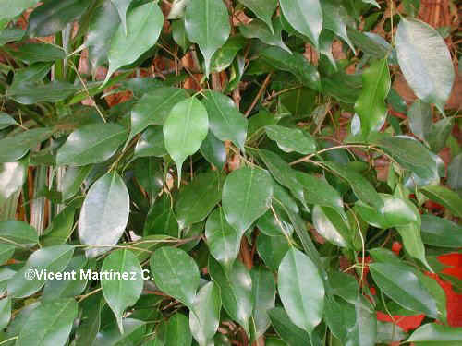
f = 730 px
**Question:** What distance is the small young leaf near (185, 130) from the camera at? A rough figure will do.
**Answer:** ~0.62 metres

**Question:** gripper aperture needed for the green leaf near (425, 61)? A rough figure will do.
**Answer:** ~0.04 metres

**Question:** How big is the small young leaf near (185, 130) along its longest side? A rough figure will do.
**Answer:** ~0.08 metres

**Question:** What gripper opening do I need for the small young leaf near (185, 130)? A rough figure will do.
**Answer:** ~0.04 metres

